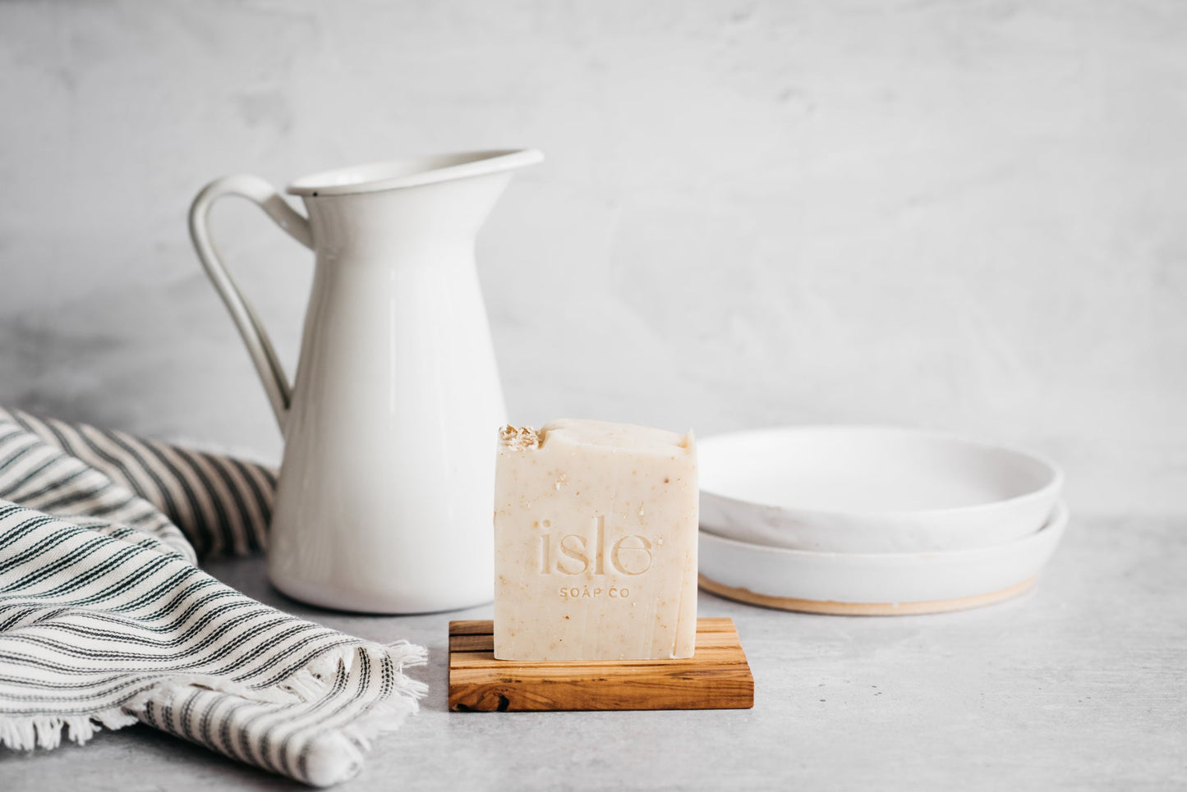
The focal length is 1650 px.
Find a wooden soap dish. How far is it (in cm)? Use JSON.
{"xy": [596, 676], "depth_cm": 64.8}
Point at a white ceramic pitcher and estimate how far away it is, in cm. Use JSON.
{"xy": [383, 382], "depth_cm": 72.7}
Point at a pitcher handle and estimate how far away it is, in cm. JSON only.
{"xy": [232, 290], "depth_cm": 77.0}
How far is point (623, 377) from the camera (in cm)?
93.3
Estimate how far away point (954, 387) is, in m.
0.934
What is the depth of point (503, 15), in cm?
89.0
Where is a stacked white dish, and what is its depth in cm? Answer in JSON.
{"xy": [872, 519], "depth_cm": 72.6}
